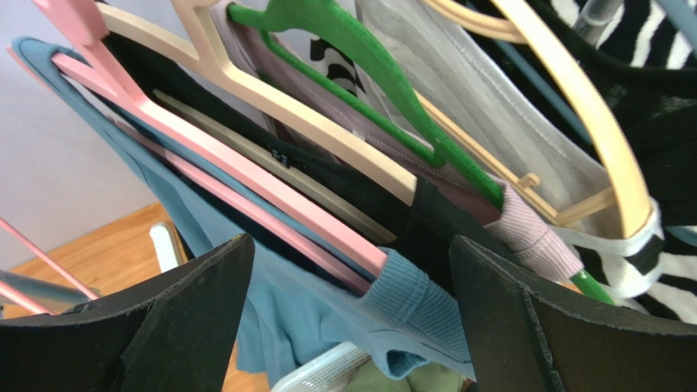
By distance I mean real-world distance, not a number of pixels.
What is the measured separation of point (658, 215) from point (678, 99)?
0.060 metres

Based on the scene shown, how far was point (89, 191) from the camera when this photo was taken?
22.28 inches

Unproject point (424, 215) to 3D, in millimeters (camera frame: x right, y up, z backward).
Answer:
(34, -8, -169)

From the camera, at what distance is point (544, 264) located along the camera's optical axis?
0.546ft

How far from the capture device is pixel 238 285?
0.423 ft

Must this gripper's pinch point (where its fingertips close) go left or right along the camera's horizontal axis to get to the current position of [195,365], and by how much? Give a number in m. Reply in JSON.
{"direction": "left", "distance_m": 0.042}

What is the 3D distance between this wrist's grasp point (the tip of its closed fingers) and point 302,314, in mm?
332

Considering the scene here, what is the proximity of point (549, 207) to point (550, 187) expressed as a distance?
1.4cm

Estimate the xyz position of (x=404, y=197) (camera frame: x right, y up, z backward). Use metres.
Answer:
(0.025, 0.001, -0.171)

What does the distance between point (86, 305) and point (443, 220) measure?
137mm

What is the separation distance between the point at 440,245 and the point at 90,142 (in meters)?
0.531

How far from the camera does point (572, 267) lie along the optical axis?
165 mm

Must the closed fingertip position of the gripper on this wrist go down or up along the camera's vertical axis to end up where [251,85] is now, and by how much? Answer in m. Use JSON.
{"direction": "up", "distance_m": 0.073}

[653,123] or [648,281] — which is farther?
[648,281]

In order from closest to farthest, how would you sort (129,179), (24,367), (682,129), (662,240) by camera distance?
(24,367) < (682,129) < (662,240) < (129,179)

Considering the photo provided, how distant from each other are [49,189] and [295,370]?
0.454 m

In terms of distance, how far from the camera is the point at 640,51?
0.465 m

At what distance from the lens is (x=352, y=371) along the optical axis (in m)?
0.487

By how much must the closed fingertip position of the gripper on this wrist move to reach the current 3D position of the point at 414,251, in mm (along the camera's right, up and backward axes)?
(32, -8, -34)

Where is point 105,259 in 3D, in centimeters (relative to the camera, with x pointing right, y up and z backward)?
(-43.8, -10.7, -62.0)

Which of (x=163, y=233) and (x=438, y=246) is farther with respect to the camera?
(x=163, y=233)

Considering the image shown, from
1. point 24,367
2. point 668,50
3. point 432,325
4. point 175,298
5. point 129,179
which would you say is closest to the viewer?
point 24,367

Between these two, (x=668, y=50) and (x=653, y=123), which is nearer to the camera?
(x=653, y=123)

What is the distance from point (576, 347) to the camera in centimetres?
6.5

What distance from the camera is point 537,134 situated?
0.213m

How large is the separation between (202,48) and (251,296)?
347 millimetres

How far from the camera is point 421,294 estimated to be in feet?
0.487
